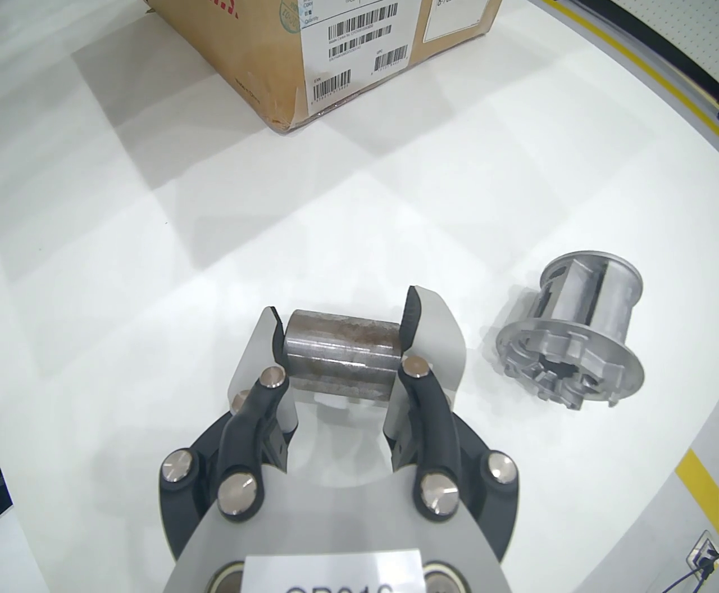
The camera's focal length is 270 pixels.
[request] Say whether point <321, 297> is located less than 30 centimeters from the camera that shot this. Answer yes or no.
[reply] Yes
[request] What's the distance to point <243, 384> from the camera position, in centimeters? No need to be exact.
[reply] Its depth is about 9 centimeters.
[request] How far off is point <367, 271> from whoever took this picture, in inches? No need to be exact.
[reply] It's roughly 6 inches from the lens.
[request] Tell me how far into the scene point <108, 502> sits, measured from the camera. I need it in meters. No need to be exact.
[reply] Point <108, 502> sits about 0.13 meters away.
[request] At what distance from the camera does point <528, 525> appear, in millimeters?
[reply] I'd say 126 millimeters.
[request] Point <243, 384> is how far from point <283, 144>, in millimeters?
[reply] 171 millimeters or so.
